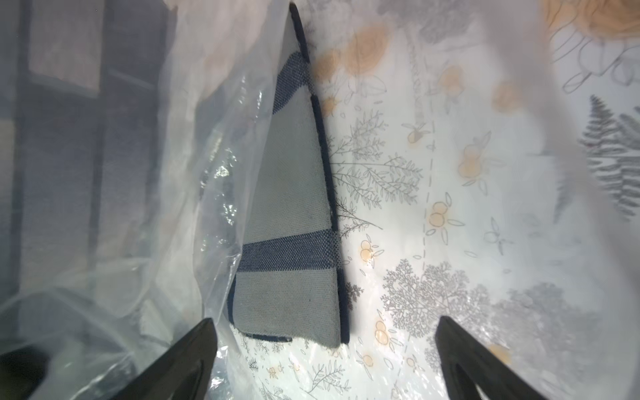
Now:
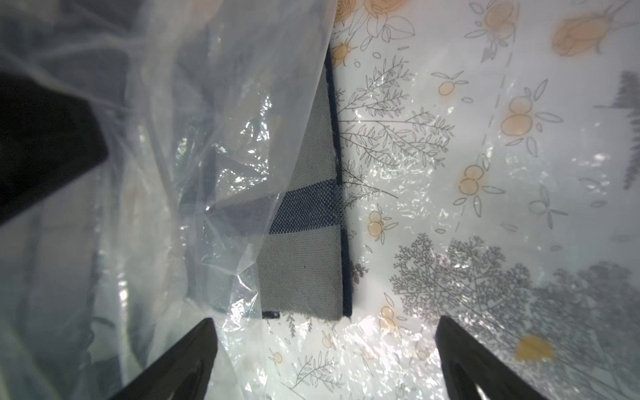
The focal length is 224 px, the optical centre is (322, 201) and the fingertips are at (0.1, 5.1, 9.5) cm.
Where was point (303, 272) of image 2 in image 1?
[309, 305]
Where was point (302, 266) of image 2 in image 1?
[308, 299]
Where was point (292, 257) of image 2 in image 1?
[299, 291]
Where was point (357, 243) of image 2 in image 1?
[352, 267]
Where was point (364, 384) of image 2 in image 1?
[367, 387]
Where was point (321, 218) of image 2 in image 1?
[320, 261]
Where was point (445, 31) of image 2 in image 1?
[409, 89]
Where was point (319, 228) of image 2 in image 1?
[319, 270]
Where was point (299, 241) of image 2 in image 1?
[304, 278]
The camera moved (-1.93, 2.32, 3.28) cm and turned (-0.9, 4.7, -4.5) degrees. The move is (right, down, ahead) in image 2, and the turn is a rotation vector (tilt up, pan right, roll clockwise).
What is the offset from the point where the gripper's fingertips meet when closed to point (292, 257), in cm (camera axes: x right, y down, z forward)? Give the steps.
Match in image 1: (299, 291)
Lens distortion: small, but non-square pixels can throw off triangulation
Estimated depth ≈ 18.5 cm
Right of the camera ≈ -2.5 cm
Down from the camera ≈ 4.3 cm
From the fingertips = (right, down, depth) - fingertips = (-2.5, 4.3, 18.5) - (0.1, 5.1, 9.5) = (-2.6, -0.8, 9.0) cm
Between the fingers? no
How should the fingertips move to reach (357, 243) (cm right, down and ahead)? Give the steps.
Match in image 1: (352, 267)
Lens distortion: small
With the camera's turn undone = (352, 267) rotated by (0.9, -4.7, 4.5) degrees = (328, 264)
Disparity in x = 328 - 357 = -29 px
Pixels from centre = 328 - 322 = 6 px
Depth = (focal length · move right - pixels from centre · move ahead) / disparity = (224 · (-1.93) - 6 · 3.28) / (-29) = (-432.32 - 19.68) / (-29) = -452 / (-29) = 15.6 cm
Right of the camera ≈ 2.4 cm
Down from the camera ≈ 2.7 cm
From the fingertips = (right, down, depth) - fingertips = (2.4, 2.7, 15.6) - (0.1, 5.1, 9.5) = (2.3, -2.4, 6.1) cm
Between the fingers? no
